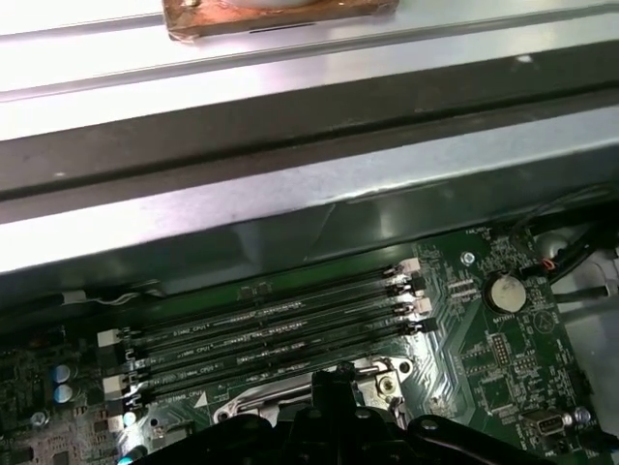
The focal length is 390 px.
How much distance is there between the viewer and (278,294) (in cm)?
20.1

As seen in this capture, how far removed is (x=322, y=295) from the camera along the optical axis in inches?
7.99

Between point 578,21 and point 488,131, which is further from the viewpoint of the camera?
point 578,21

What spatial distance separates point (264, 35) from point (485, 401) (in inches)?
10.23

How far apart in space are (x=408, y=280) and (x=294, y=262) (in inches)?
2.37

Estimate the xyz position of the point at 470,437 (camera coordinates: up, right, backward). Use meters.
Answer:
(-0.053, 0.043, -0.100)

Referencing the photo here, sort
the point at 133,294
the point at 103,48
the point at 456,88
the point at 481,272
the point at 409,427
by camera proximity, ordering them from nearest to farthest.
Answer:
the point at 456,88
the point at 409,427
the point at 133,294
the point at 481,272
the point at 103,48

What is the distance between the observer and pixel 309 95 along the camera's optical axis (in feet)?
0.195

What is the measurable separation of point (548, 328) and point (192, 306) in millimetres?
196

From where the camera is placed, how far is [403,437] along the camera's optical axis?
0.338 ft

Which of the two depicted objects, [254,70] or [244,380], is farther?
[254,70]

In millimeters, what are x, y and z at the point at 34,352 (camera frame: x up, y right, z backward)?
(-56, -134, -186)

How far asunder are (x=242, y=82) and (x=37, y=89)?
0.399ft

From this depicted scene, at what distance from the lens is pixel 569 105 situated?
6.5 centimetres

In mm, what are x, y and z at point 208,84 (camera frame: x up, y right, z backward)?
(97, -63, -242)

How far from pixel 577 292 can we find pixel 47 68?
0.355 m

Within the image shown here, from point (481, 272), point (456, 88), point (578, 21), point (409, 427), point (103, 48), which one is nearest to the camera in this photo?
point (456, 88)

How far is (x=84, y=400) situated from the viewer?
0.184m

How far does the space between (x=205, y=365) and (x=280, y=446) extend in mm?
98

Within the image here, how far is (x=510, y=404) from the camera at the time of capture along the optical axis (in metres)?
0.202

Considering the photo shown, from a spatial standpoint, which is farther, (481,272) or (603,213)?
(603,213)

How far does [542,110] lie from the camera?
6.5 cm

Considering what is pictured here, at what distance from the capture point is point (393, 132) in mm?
61
